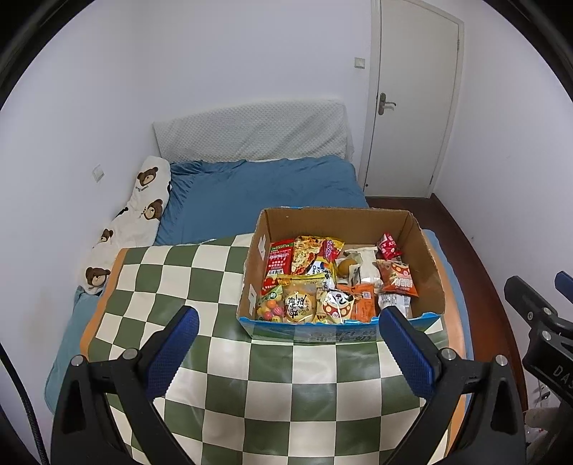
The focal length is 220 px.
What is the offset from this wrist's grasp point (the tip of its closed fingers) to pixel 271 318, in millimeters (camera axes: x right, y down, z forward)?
(-30, 96, 236)

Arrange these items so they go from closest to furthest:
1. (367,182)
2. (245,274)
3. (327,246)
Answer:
(245,274)
(327,246)
(367,182)

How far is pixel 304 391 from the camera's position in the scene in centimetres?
31.9

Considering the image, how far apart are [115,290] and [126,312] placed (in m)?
0.10

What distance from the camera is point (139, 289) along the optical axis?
0.43 meters

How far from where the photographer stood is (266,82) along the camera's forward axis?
1302 mm

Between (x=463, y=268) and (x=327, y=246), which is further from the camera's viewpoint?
(x=463, y=268)

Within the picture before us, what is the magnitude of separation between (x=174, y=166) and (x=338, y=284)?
1.67 meters

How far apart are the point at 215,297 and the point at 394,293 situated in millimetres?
365

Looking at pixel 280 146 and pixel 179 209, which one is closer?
pixel 179 209

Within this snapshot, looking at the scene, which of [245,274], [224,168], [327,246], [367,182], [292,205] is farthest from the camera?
[367,182]

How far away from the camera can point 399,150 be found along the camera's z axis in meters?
1.72

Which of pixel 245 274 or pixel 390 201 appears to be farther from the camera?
pixel 390 201

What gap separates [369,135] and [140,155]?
6.128 feet

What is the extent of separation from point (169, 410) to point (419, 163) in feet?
7.99

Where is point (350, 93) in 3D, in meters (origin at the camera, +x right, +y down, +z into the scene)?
(0.478, -1.174, 1.368)

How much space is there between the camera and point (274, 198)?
4.186ft

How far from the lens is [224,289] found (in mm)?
443

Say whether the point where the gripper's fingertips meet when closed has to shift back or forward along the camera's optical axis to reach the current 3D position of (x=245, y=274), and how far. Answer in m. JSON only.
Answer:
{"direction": "forward", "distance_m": 0.230}

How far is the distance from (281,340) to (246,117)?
1.59m

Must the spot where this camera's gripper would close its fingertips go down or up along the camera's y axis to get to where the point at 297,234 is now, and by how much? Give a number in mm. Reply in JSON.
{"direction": "up", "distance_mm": 57}

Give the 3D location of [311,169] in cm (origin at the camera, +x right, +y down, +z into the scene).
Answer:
(15.0, -51.4, 146.2)

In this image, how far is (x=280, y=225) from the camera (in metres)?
0.50

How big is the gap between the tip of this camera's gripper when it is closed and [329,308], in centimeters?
25.0

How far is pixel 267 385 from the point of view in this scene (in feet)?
1.07

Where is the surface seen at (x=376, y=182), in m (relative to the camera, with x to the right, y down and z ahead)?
(0.854, -0.600, 1.980)

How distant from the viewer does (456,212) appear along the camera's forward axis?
1.70 meters
